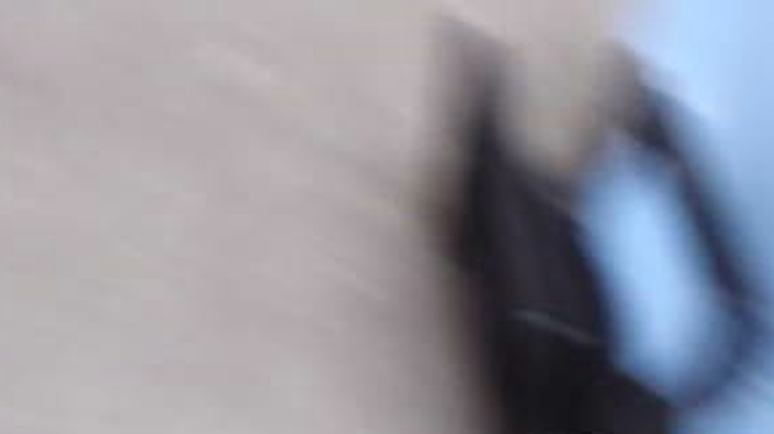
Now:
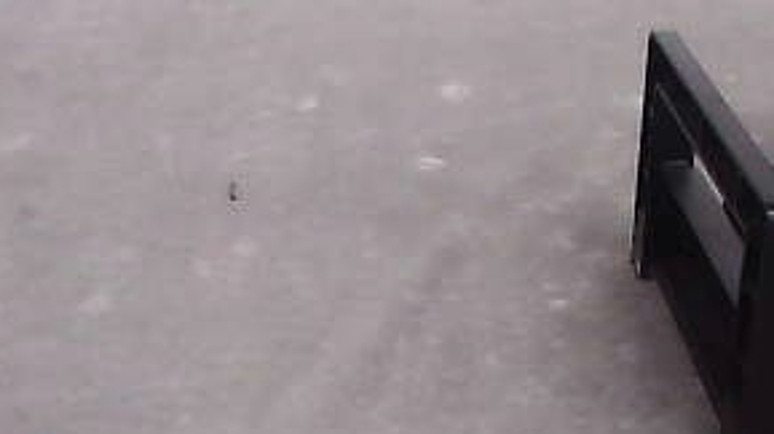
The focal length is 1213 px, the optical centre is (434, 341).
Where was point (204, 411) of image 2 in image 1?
out of view
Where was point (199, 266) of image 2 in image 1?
out of view
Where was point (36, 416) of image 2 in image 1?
out of view
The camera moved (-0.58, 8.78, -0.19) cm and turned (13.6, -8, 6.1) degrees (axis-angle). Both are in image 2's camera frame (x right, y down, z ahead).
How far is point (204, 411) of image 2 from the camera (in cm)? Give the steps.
Same point in image 1: out of view, so can't triangulate
Depth by eye ≈ 35.0 cm
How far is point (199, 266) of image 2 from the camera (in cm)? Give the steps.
Same point in image 1: out of view, so can't triangulate
Depth by eye ≈ 42.2 cm
